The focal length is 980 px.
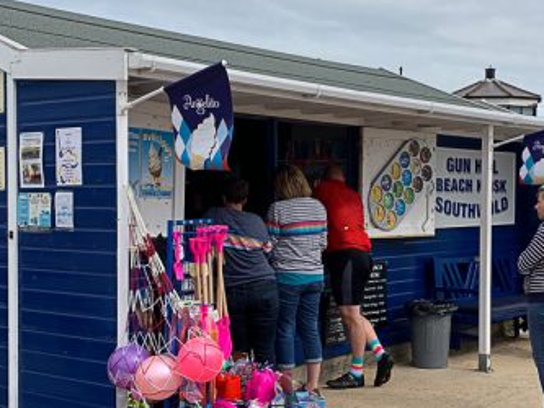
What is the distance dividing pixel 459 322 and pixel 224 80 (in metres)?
5.17

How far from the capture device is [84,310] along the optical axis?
561 centimetres

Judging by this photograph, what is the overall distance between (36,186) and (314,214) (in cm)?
198

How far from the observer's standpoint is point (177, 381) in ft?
16.8

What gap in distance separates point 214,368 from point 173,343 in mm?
354

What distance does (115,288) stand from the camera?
17.9 feet

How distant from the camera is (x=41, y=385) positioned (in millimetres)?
5892

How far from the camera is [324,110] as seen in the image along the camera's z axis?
7450mm

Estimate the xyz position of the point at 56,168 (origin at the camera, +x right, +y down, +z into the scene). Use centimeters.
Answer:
(-122, -20, 576)

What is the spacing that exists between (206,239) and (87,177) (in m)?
0.74

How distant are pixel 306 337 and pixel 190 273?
1703mm

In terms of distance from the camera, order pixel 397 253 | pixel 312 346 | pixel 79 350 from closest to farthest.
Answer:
1. pixel 79 350
2. pixel 312 346
3. pixel 397 253

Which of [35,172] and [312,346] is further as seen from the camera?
[312,346]

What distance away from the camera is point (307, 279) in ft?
23.1

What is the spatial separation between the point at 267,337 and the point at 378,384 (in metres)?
1.71

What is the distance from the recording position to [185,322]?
533 cm

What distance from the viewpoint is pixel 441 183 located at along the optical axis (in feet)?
31.5

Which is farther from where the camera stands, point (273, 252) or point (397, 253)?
point (397, 253)

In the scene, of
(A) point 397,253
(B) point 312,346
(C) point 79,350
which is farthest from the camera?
(A) point 397,253

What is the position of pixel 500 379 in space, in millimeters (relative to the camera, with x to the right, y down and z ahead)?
(1947, 1497, 8209)

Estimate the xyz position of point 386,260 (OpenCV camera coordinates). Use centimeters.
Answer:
(104, 51, 892)

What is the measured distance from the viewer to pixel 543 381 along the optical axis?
6.35m

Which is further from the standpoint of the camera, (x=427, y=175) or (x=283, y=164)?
(x=427, y=175)
